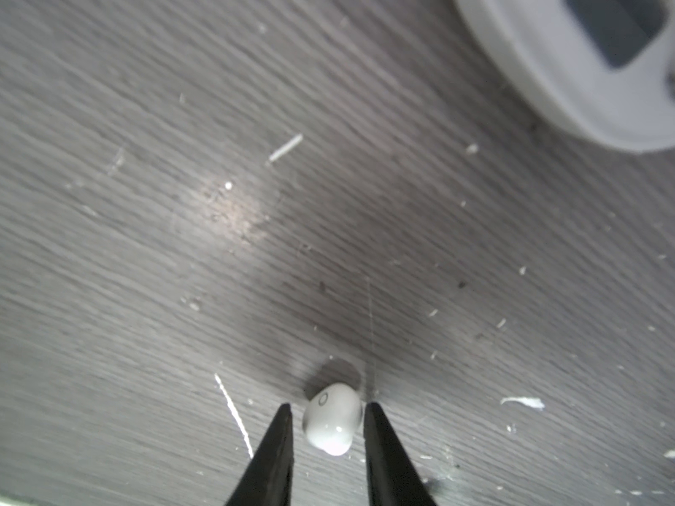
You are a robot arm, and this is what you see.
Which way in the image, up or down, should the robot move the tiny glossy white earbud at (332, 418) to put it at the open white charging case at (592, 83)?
up
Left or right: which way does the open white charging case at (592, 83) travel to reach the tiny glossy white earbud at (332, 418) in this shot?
left
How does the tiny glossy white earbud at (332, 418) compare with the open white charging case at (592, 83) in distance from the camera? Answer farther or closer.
farther
